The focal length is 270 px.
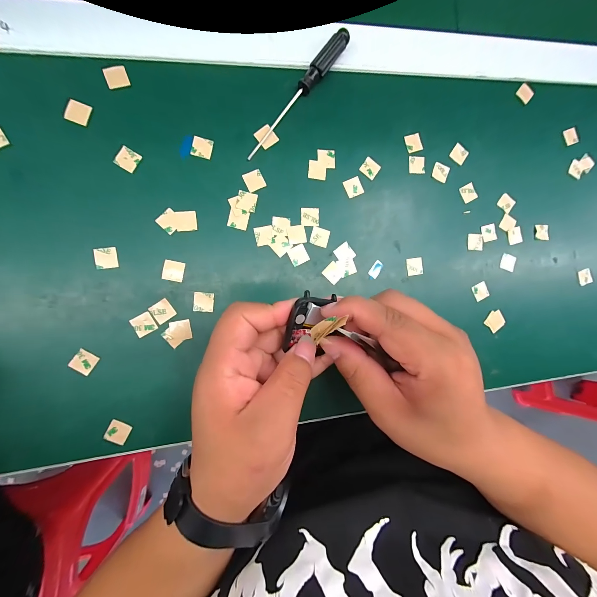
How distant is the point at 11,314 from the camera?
19.4cm

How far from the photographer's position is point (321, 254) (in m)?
0.233

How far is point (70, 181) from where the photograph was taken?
20.1cm

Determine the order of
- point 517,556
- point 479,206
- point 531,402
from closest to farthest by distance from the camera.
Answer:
1. point 517,556
2. point 479,206
3. point 531,402

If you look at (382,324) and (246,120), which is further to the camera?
(246,120)

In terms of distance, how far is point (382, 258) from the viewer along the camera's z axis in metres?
0.244

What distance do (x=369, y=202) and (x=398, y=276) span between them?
0.071 metres

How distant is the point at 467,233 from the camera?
0.257 meters

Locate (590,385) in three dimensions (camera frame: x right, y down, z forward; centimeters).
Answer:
(120.6, 35.9, 112.7)

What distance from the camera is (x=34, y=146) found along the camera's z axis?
0.649ft

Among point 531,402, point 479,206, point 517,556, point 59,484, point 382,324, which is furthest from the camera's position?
point 531,402

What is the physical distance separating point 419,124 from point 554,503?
1.021 feet

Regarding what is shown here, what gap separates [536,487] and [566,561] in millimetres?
55

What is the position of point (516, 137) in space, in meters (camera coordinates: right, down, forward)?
(0.217, -0.160, 0.271)

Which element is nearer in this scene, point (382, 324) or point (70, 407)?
point (382, 324)

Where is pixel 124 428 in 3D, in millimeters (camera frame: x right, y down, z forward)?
(-132, 98, 206)

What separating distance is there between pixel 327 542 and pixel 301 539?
20 millimetres

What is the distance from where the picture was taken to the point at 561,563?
18.4 centimetres

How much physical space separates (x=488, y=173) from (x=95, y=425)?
0.399 meters

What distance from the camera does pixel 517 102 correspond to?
0.885ft

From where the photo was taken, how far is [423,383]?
0.496ft

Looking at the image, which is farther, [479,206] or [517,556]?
[479,206]

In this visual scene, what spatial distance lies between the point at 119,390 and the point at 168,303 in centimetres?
7.6
